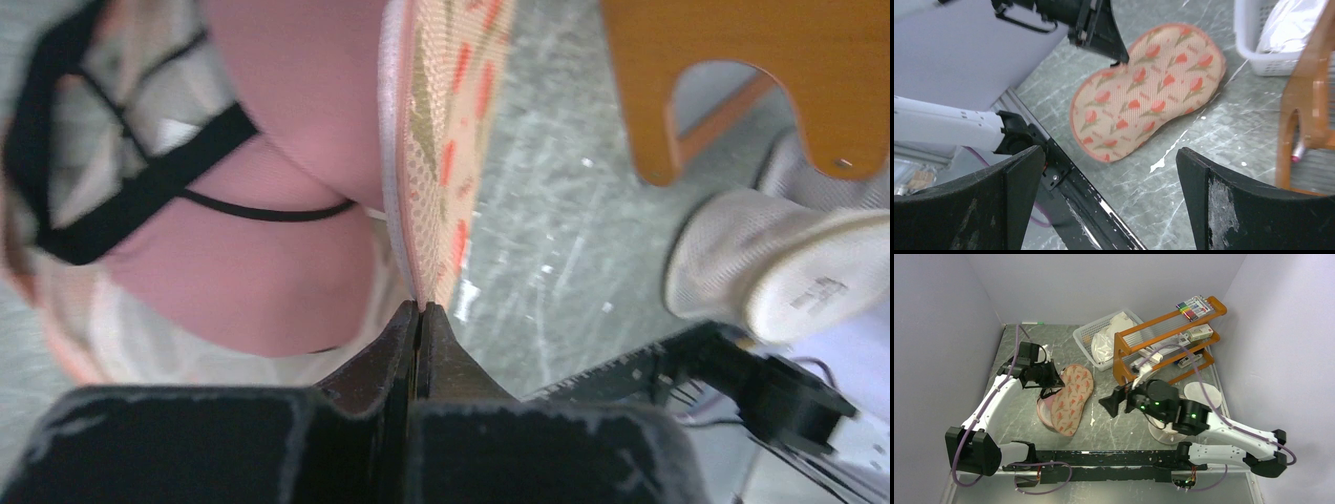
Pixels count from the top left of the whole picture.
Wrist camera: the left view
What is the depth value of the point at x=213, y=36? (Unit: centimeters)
19.5 cm.

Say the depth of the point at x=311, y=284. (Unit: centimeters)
25.5 cm.

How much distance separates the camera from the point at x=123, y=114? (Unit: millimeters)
209 mm.

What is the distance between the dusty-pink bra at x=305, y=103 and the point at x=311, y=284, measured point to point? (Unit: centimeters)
9.7 cm.

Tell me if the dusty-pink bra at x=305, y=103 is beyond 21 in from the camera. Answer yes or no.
No.

